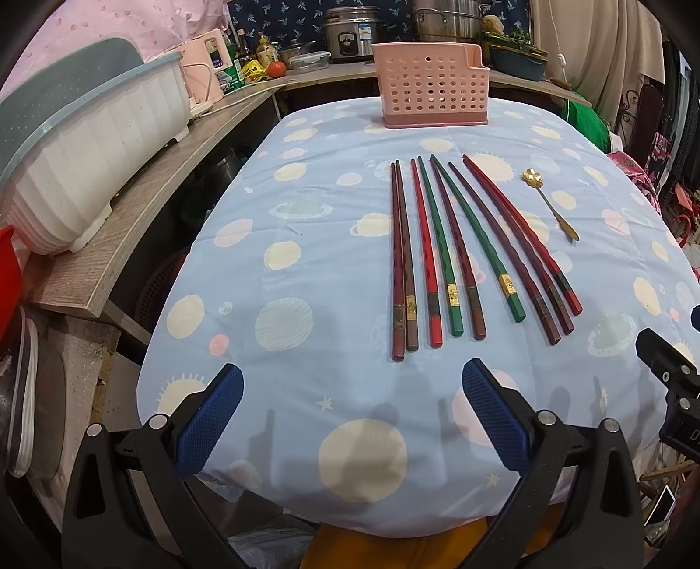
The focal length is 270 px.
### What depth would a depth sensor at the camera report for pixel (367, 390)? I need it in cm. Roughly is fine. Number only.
16

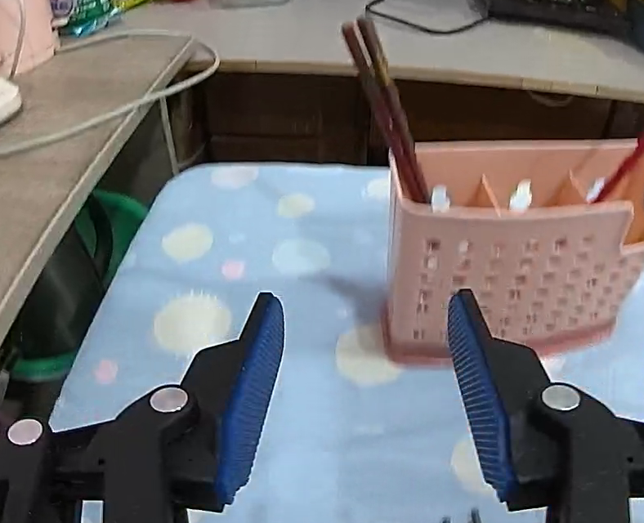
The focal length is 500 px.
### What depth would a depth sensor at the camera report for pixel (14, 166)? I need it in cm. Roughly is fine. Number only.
41

